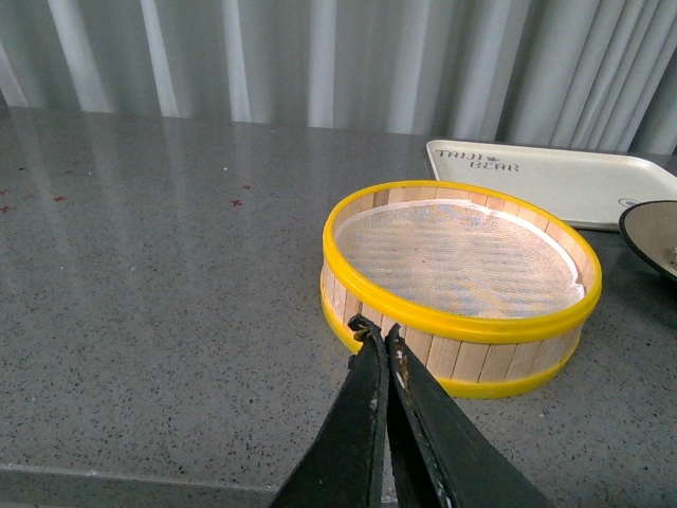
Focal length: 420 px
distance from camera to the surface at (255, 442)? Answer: 25.1 centimetres.
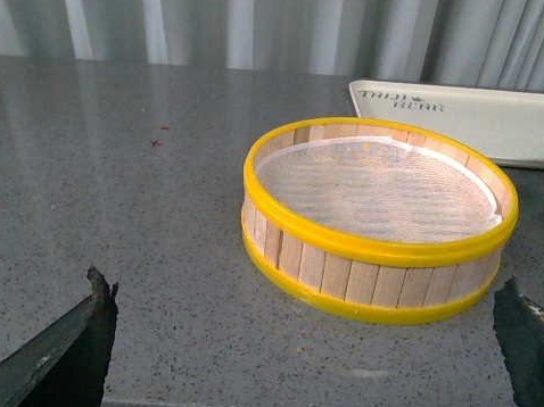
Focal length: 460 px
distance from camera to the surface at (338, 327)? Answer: 30.9 centimetres.
